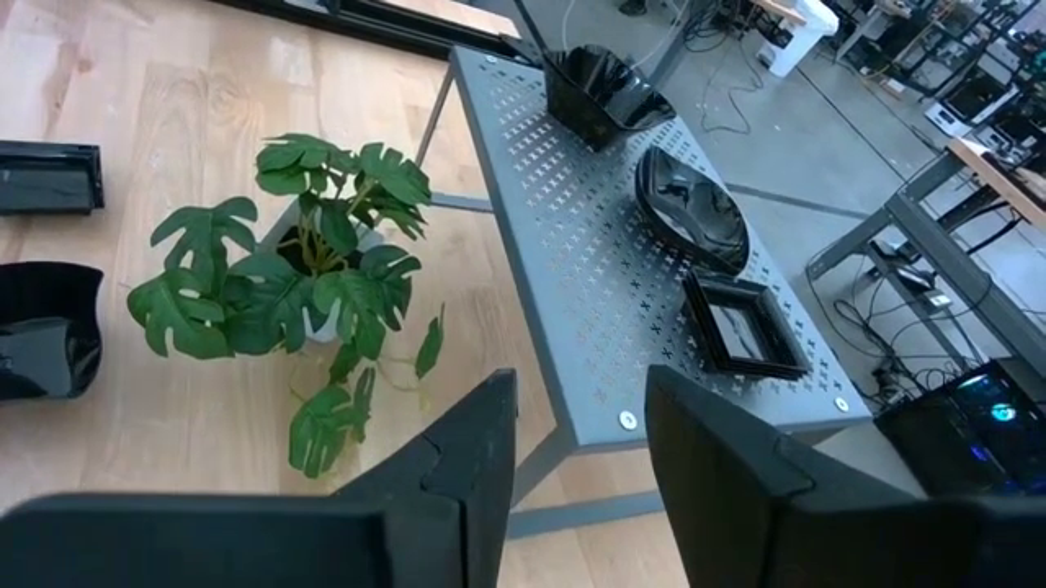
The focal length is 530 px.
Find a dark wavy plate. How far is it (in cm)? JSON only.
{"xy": [688, 206], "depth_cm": 35.6}
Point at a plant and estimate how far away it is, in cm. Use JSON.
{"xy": [231, 309], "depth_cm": 27.9}
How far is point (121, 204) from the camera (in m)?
0.370
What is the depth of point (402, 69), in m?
0.633
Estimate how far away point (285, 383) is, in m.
0.346
